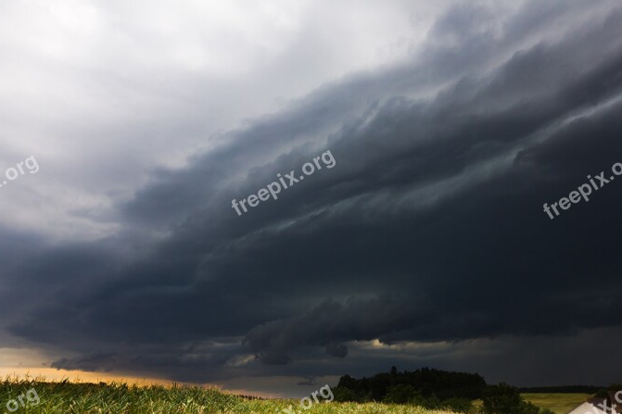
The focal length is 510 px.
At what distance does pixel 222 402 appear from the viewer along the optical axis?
40.3m

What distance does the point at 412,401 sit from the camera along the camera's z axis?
78.2 m

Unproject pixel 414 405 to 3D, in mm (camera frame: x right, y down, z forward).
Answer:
(14414, 27706, 71086)

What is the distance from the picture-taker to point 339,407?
157 feet

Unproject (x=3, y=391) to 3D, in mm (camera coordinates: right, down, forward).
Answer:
(-17314, 10439, 28578)

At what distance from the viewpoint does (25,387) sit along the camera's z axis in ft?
98.6

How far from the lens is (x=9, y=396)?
1084 inches

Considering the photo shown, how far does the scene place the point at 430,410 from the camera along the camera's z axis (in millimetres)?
60116

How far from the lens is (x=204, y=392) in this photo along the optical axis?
42911 millimetres

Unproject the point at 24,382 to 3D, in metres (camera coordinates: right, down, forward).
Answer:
(-17.72, 10.91, 31.46)

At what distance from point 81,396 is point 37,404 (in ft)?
10.5

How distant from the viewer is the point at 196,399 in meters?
39.0

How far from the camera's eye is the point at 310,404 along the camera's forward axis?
159 feet

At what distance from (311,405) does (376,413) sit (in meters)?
6.11
